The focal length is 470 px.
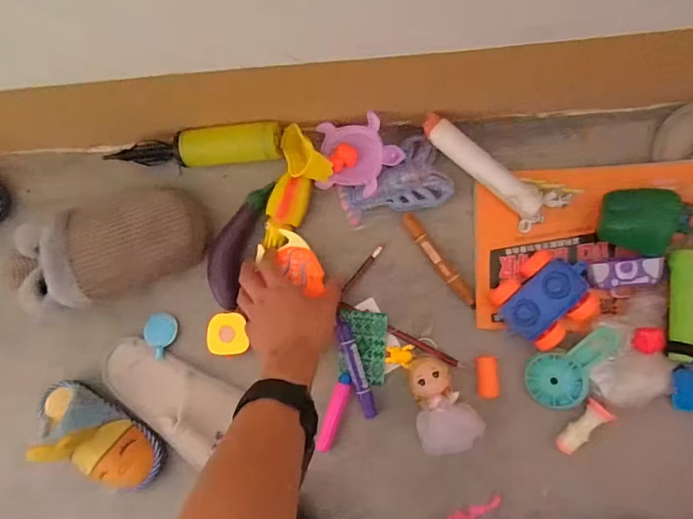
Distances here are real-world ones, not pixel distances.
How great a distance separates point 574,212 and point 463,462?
30.5cm

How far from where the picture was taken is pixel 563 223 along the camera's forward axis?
1.690 ft

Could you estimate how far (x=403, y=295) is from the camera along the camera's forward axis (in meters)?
0.547

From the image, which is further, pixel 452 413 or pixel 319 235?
pixel 319 235

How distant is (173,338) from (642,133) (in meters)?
0.591

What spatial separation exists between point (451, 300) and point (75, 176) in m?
0.541

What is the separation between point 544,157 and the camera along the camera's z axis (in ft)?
1.706

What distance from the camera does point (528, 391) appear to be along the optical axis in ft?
1.674

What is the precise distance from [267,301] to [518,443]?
31.6 centimetres

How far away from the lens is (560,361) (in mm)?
495

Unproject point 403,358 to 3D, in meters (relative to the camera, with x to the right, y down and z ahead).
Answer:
(0.065, 0.114, 0.536)

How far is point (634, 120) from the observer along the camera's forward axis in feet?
1.681

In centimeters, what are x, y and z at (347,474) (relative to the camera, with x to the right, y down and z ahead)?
(0.1, 25.1, 54.5)

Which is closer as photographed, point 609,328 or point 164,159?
point 609,328

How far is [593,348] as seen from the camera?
1.582 feet

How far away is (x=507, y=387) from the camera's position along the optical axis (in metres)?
0.513

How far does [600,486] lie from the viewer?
0.514 m

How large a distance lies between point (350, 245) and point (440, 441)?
23.9cm

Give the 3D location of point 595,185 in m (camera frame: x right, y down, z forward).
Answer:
(0.271, -0.081, 0.506)

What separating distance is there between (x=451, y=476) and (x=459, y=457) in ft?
0.078

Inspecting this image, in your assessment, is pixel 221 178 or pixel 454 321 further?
pixel 221 178
